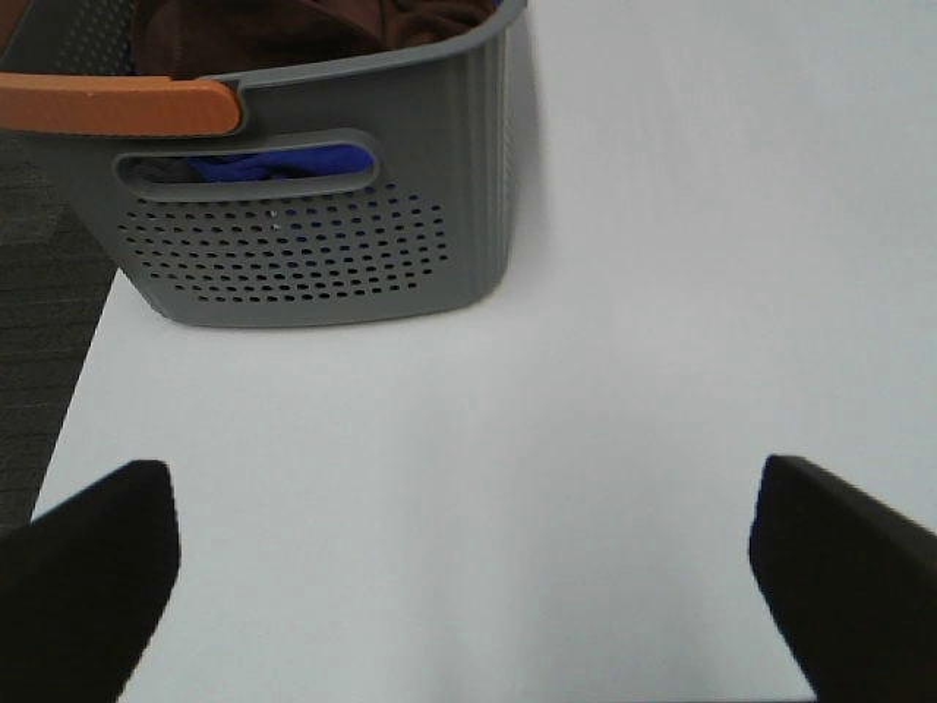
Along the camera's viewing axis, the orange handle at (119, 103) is 29.8 cm out.
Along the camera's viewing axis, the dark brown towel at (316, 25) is 43.9 cm out.
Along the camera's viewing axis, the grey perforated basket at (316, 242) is 38.4 cm out.
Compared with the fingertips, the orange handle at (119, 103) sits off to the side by 13.9 cm left.
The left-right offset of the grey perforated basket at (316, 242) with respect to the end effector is 7.5 cm left.
